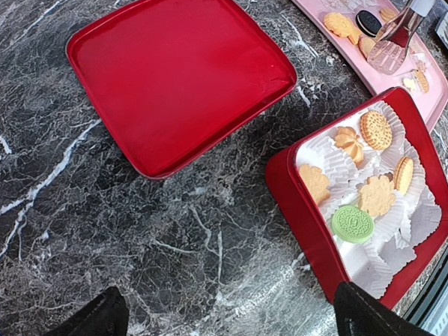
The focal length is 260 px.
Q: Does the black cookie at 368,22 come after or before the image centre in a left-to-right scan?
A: After
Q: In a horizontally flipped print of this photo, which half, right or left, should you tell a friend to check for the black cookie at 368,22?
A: Left
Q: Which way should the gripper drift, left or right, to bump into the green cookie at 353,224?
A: Right
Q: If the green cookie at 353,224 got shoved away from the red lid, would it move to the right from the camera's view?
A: Yes
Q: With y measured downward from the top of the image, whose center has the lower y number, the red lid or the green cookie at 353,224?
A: The red lid
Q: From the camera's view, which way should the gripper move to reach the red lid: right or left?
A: Left
